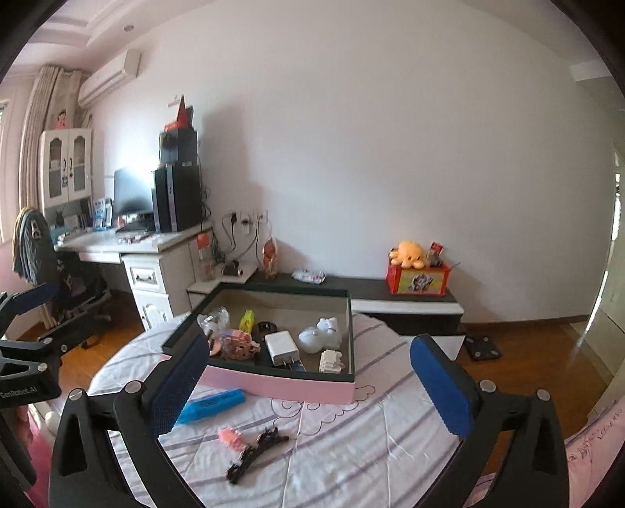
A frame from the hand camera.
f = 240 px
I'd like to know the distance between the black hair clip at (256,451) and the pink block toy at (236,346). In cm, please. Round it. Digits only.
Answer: 17
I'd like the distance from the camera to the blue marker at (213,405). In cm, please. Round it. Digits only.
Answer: 26
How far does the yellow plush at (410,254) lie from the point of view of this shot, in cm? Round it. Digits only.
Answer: 114
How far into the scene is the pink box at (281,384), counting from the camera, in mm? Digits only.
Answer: 278
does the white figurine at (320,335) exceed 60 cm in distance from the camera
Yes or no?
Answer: No
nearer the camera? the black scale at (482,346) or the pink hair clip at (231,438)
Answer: pink hair clip
